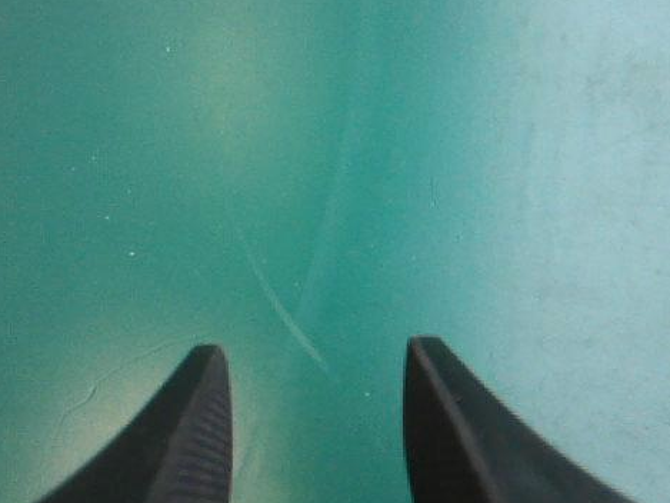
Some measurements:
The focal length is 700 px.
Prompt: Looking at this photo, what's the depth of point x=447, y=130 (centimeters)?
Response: The range from the camera to point x=447, y=130 is 27.1 centimeters.

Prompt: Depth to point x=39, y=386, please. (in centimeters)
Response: The z-distance from the camera to point x=39, y=386 is 26.6 centimeters.

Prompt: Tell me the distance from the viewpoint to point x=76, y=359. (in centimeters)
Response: Point x=76, y=359 sits 26.7 centimeters from the camera.

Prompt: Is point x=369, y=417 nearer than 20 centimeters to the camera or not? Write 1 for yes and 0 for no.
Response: 0

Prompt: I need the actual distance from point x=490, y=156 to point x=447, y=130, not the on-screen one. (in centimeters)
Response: In the real scene, point x=490, y=156 and point x=447, y=130 are separated by 1.9 centimeters, point to point.

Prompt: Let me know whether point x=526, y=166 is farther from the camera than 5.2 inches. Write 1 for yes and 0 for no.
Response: 1

